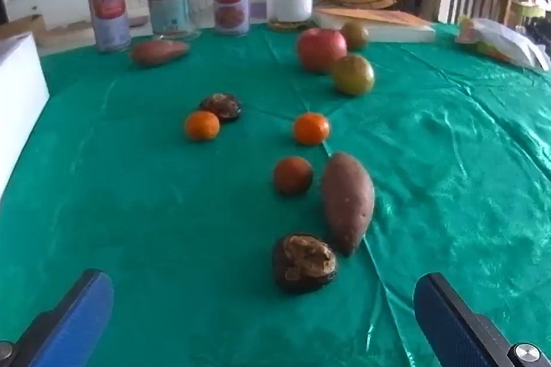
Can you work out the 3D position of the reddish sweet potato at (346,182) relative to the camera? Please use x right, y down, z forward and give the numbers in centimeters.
(6.1, 0.9, 25.6)

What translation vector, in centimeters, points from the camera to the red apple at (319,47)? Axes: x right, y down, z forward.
(7.6, -16.0, 44.9)

